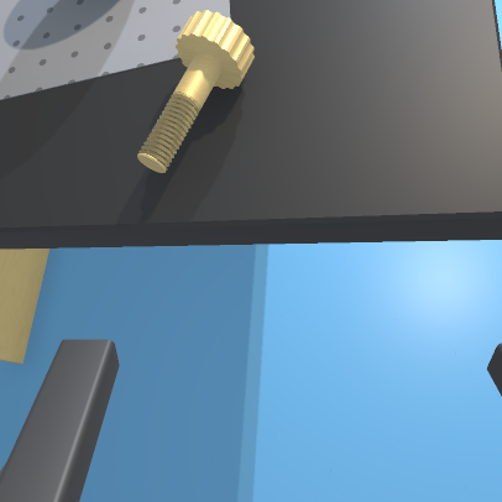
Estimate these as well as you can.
[INFO] the bolt at (212, 61) left or right of hand: left
[INFO] lateral move to align with the surface at (193, 62): left 4 centimetres
[INFO] approach-axis distance from the fingertips to the bolt at (212, 61): 18 centimetres
[INFO] the surface at (224, 146) L/R of the gripper: left
[INFO] gripper advance to level with the surface at (193, 62): 18 centimetres
[INFO] end effector advance needed to reach the surface at (43, 88): 23 centimetres
